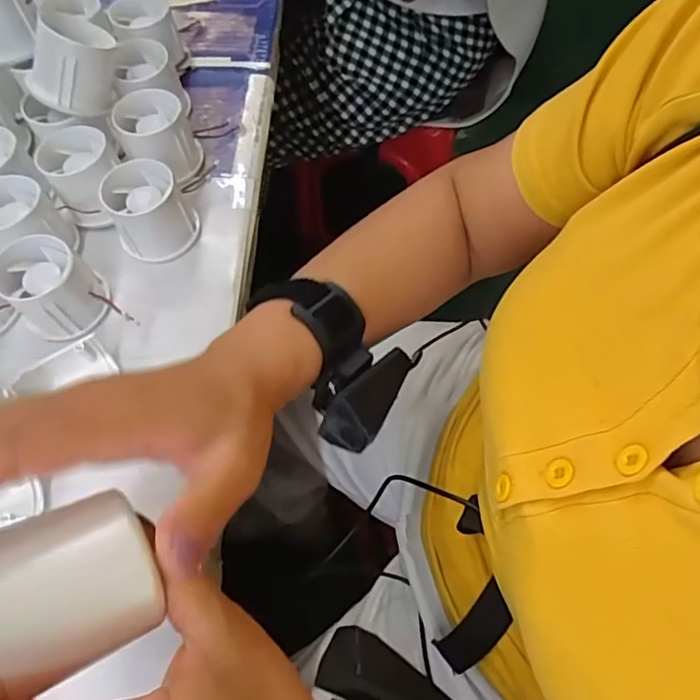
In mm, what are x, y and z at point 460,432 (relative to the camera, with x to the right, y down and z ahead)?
(83, 62, 410)

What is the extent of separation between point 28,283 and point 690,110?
0.379 metres

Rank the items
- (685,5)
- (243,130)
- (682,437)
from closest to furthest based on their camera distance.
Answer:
(682,437) < (685,5) < (243,130)

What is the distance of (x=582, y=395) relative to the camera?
0.768ft

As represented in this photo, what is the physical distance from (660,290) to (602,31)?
73.29 inches

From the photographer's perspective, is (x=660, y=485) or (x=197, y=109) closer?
(x=660, y=485)

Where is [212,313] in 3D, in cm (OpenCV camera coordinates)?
(-9.8, -2.6, 39.4)

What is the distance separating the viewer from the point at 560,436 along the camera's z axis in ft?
0.777

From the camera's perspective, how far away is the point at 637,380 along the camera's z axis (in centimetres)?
21.4

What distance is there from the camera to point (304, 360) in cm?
27.9

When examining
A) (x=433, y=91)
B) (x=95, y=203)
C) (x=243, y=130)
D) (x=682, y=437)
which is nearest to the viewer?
(x=682, y=437)

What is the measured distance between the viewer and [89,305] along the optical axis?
37.7 cm

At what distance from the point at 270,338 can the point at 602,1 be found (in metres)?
1.943

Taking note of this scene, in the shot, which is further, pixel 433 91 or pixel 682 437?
pixel 433 91

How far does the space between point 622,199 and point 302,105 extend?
61.8cm

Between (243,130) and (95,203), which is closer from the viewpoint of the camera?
(95,203)

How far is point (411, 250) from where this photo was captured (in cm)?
34.6

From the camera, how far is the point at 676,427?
19.7cm

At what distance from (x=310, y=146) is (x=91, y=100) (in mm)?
429

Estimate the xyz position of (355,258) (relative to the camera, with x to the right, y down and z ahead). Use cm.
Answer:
(0.4, -5.7, 34.0)

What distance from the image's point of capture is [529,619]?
0.227 m

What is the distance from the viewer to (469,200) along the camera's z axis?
0.341m

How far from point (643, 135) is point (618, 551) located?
0.170 metres
